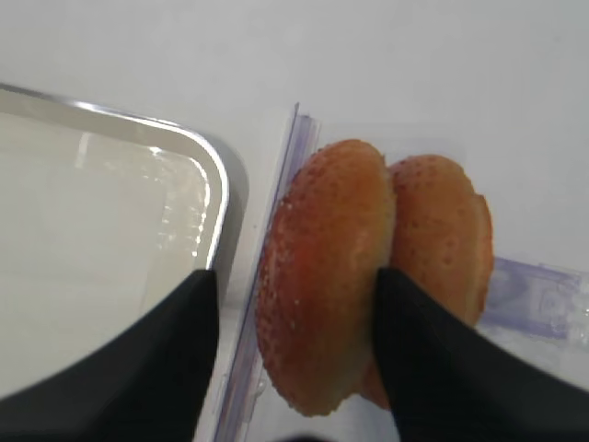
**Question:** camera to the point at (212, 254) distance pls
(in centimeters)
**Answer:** 20.7 cm

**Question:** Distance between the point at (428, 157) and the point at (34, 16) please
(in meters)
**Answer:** 0.191 m

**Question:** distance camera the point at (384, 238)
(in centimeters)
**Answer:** 12.0 cm

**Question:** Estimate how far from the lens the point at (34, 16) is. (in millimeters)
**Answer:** 211 mm

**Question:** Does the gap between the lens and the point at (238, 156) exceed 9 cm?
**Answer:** Yes

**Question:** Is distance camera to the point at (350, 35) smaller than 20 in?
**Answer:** Yes

